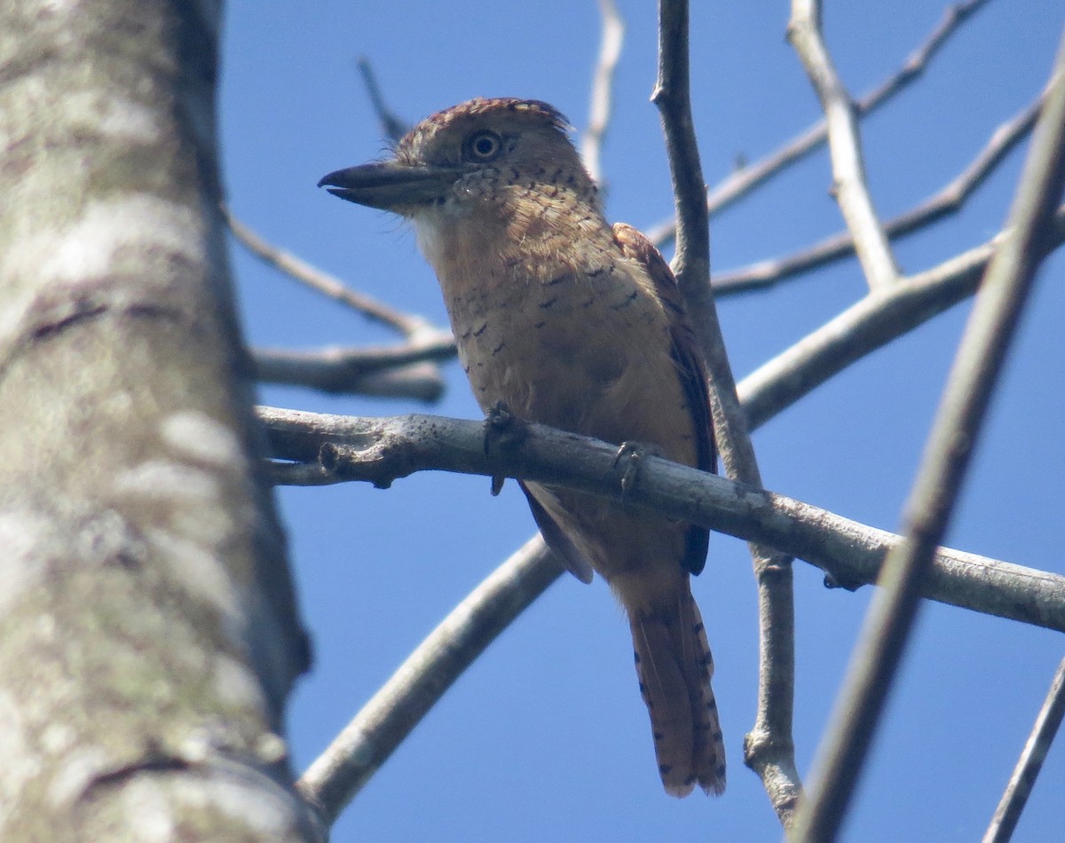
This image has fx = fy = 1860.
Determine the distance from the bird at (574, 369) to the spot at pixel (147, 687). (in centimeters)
Around 22.0 centimeters.
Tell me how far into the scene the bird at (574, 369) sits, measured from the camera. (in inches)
Around 17.5 inches.
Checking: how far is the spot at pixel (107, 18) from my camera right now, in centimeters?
Around 26.2 centimeters.
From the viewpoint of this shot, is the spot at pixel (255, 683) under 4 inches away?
No.
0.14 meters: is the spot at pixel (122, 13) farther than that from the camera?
Yes.
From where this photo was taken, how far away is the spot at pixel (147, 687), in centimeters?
Around 23.7 centimeters.
